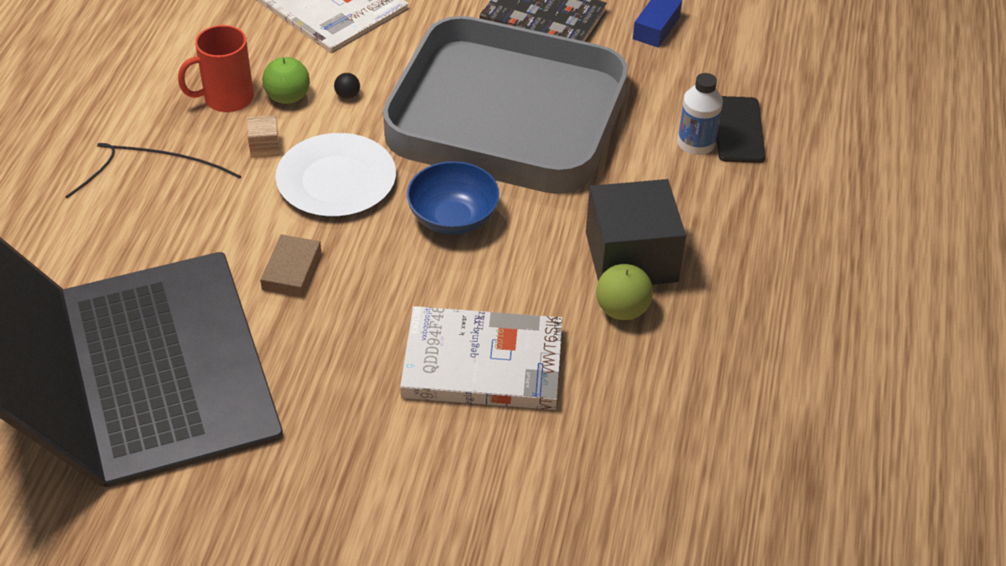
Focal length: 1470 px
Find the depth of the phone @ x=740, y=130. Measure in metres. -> It's roughly 2.18 metres from the lens.
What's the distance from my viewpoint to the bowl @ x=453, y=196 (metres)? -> About 2.08 metres.
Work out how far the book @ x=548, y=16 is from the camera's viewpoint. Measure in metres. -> I'd say 2.34 metres.
